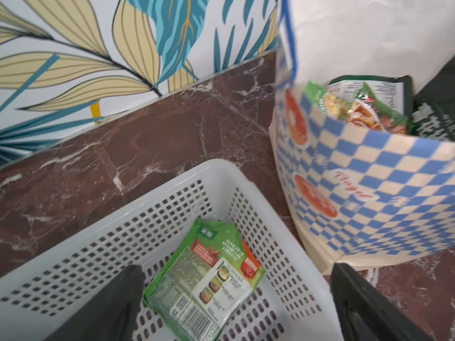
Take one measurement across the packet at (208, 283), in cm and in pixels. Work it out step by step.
Physical size ≈ 11.8 cm
Edges: (171, 256), (238, 306)
Size in the image = sqrt((238 - 171)^2 + (306 - 256)^2) = 84 px
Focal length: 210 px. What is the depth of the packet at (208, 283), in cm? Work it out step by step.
Depth = focal length * physical size / size in the image = 210 * 11.8 / 84 = 29.5 cm
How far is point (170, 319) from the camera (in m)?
0.277
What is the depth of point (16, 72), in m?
0.367
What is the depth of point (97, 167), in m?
0.421
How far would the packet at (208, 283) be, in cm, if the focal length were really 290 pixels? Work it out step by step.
Depth = focal length * physical size / size in the image = 290 * 11.8 / 84 = 40.7 cm
